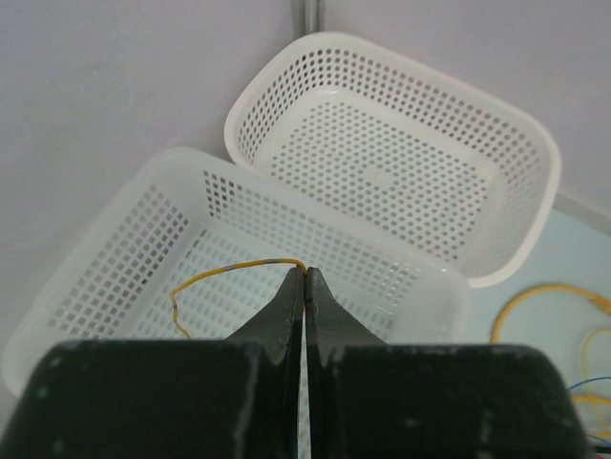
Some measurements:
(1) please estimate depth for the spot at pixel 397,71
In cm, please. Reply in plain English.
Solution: The z-distance from the camera to the spot at pixel 397,71 is 47 cm.
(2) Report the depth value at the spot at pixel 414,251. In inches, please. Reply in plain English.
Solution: Looking through the camera, the spot at pixel 414,251 is about 14 in away.
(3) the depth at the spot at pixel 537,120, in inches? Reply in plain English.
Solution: The camera is separated from the spot at pixel 537,120 by 17 in.
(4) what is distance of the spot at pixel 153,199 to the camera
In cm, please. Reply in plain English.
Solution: The spot at pixel 153,199 sits 39 cm from the camera.
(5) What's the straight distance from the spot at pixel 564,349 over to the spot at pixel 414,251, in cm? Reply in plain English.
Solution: In the real scene, the spot at pixel 564,349 and the spot at pixel 414,251 are separated by 23 cm, point to point.
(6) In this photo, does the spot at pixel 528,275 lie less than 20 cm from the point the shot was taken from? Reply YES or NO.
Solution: NO.
